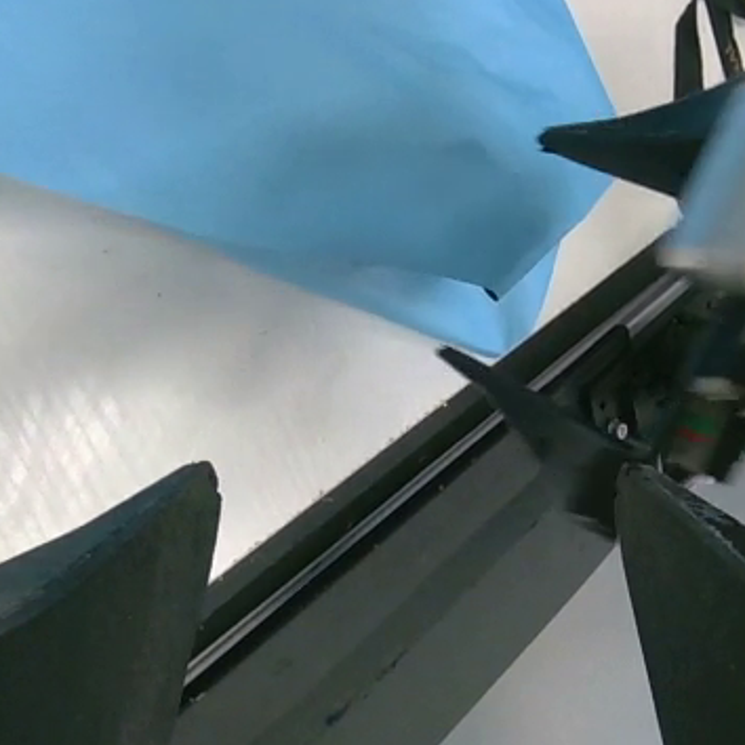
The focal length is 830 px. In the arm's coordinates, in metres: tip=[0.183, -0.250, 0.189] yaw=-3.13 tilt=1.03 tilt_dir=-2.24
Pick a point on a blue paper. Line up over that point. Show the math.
Blue paper: pixel (304, 70)
Going straight down, the gripper lands at: (29, 383)
Offset right in the image ≈ 0.069 m
Offset up in the image ≈ 0.100 m
Image right, in the arm's axes = (cos(yaw), sin(yaw)) = (cos(-3.13), sin(-3.13)) = (-1.000, -0.012)
Image up, in the arm's axes = (-sin(yaw), cos(yaw)) = (0.012, -1.000)
Move = offset right × image right + offset up × image up = 0.069 × (-1.000, -0.012) + 0.100 × (0.012, -1.000) = (-0.068, -0.101) m
Goal = tip + move = (0.183, -0.250) + (-0.068, -0.101) = (0.115, -0.351) m
Length of the move = √((-0.068)² + (-0.101)²) = 0.122 m
Lined up before the move (within 0.02 m)? 0.122 ≥ 0.02, so no
